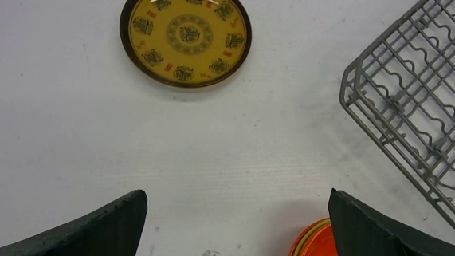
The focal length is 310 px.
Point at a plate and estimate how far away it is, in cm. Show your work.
Location: (186, 31)
Endpoints: (119, 30), (251, 30)
Apparent size = 251 - 119 = 132 px
Physical size ≈ 15.1 cm
Depth = focal length · physical size / apparent size = 310 · 15.1 / 132 = 35.5 cm
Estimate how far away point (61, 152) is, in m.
0.340
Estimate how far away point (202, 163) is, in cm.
36.1
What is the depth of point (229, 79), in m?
0.386
